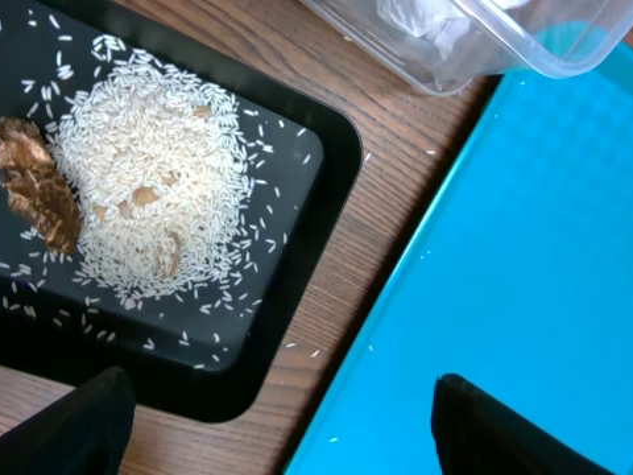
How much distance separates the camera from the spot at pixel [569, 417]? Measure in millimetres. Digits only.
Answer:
348
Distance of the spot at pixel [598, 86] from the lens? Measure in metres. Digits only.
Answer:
0.292
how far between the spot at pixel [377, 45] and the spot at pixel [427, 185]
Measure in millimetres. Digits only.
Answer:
91
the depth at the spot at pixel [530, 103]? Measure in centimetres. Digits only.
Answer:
28.3
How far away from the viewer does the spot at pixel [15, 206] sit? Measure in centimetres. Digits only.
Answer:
21.0
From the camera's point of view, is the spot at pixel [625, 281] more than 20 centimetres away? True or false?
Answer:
true
